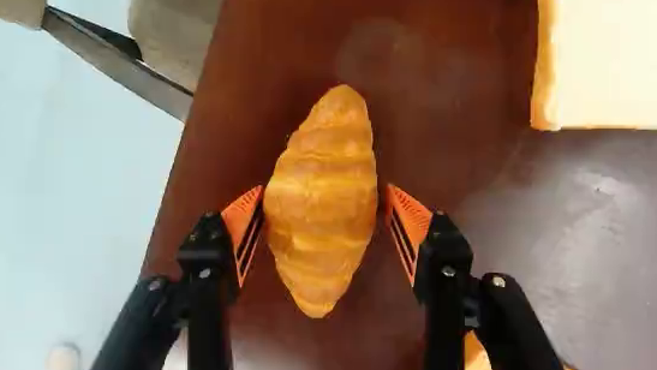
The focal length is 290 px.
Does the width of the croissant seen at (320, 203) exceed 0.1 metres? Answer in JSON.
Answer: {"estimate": false}
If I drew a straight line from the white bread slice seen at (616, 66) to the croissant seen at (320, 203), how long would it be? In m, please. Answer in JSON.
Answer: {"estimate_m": 0.194}
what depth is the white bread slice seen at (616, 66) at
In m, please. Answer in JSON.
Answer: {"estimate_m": 0.167}
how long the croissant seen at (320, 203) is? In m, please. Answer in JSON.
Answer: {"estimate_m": 0.134}
